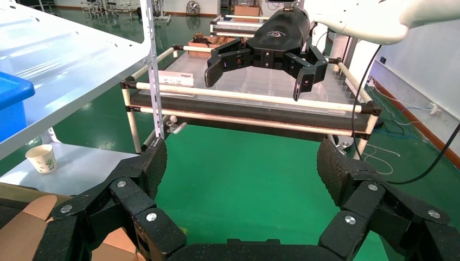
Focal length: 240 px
the paper cup located at (40,158) tip-to-tip length - 99 millimeters
the paper cup located at (40,158) camera distance - 761 millimeters
